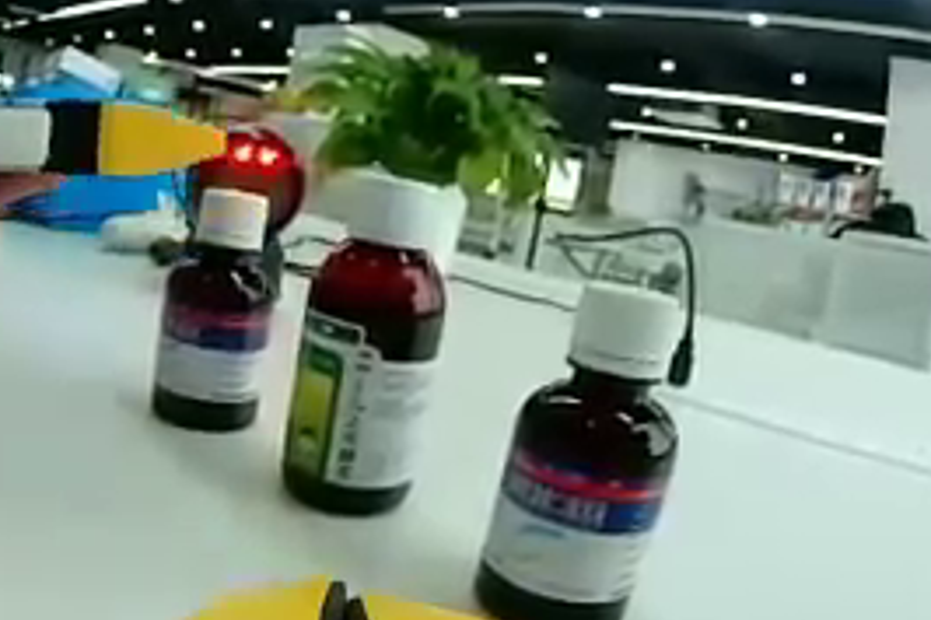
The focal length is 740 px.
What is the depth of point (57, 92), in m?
0.717
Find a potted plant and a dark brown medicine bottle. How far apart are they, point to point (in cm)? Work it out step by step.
Potted plant: pixel (428, 120), depth: about 95.9 cm
Dark brown medicine bottle: pixel (593, 446), depth: about 18.0 cm
Gap across the image: about 20.4 cm
Depth gap = 95.9 - 18.0 = 77.9 cm
Distance = sqrt(gap across the image^2 + depth gap^2) = sqrt(20.4^2 + 77.9^2) = 80.5 cm
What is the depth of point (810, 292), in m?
1.037
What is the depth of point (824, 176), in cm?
456.2
